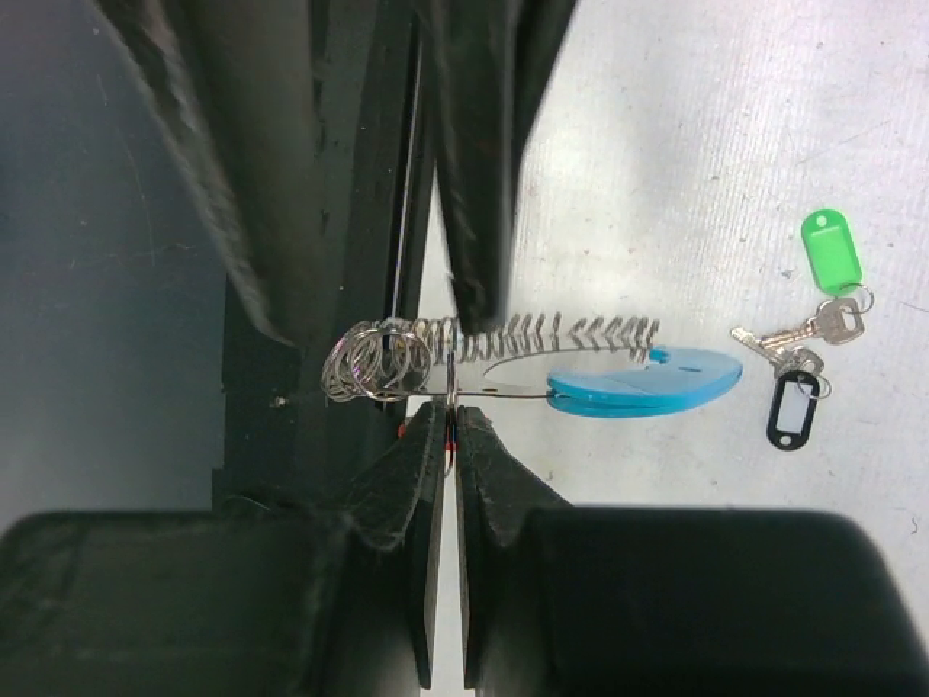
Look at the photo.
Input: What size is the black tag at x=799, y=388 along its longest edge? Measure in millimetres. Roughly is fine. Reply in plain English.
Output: Roughly 48 millimeters at its longest.
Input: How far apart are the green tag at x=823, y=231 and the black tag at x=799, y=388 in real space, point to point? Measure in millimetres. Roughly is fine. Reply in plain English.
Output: It's about 90 millimeters.
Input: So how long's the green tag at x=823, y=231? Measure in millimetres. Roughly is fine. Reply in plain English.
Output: 49 millimeters, roughly.
